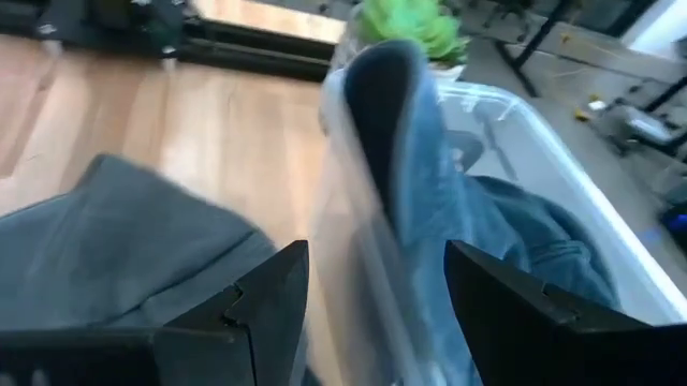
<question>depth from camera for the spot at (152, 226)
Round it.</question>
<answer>0.25 m</answer>
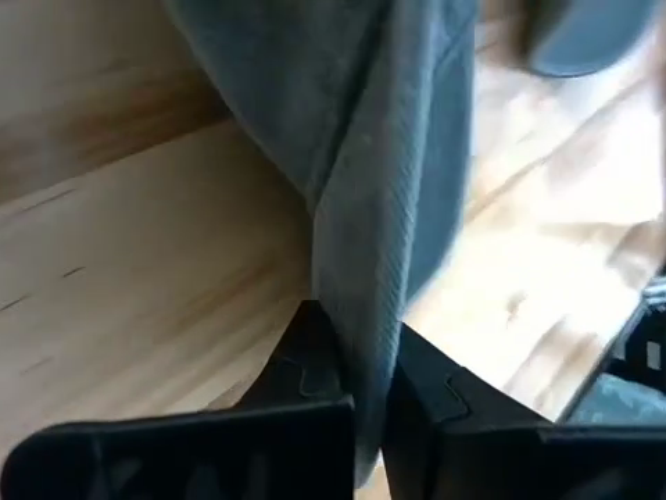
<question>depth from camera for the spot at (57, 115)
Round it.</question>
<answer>0.12 m</answer>
